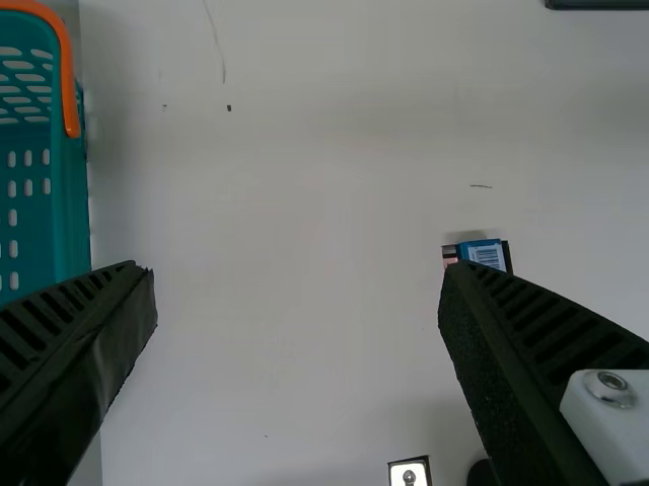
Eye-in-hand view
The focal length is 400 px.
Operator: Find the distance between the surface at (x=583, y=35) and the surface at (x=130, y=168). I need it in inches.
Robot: approximately 19.8 inches
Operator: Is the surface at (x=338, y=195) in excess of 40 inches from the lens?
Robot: no
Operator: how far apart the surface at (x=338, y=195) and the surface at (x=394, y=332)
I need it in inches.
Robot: approximately 5.4 inches
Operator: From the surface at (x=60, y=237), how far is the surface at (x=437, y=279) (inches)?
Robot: approximately 12.3 inches
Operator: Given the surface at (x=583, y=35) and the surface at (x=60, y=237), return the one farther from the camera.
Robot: the surface at (x=583, y=35)
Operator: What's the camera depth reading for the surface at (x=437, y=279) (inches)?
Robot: approximately 14.8 inches
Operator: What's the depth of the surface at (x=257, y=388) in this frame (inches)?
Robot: approximately 13.3 inches
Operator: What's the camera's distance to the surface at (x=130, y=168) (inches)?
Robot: approximately 13.9 inches
